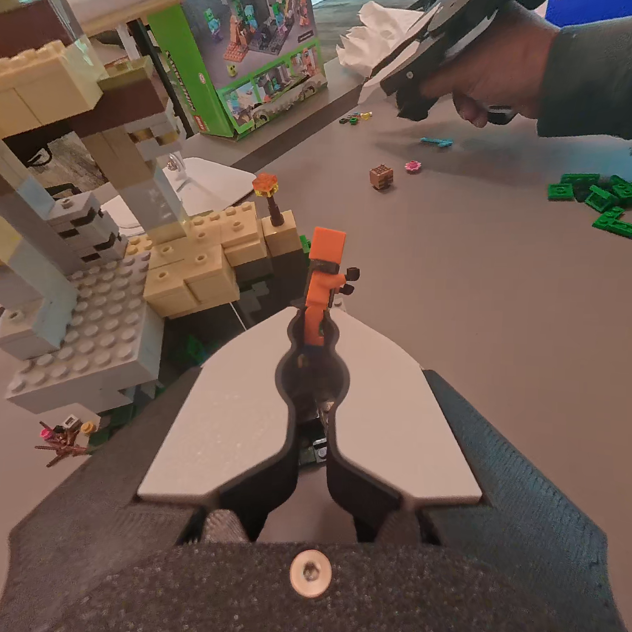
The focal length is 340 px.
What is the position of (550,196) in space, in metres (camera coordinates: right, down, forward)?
(0.183, -0.091, 0.272)

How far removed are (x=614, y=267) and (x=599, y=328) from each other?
5.3 cm

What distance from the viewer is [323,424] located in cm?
17.5

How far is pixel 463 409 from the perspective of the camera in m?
0.081

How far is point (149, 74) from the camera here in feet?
0.387

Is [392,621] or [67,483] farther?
[67,483]

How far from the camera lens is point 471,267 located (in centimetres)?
24.5

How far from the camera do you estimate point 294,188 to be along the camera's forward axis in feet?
1.212

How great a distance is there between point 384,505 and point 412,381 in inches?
1.36

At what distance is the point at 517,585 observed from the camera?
0.160 feet

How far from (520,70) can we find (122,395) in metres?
0.350

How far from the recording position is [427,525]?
0.058 meters

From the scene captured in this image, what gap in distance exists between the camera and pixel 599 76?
0.244 meters

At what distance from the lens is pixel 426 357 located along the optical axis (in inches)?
8.03

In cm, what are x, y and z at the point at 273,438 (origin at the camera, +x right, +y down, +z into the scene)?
(-0.9, 2.7, 7.2)

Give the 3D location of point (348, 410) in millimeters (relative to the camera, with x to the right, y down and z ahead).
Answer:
(8, 23, 80)

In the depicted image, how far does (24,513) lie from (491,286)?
1.034 ft

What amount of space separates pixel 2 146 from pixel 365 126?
384 millimetres

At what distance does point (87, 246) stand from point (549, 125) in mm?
337
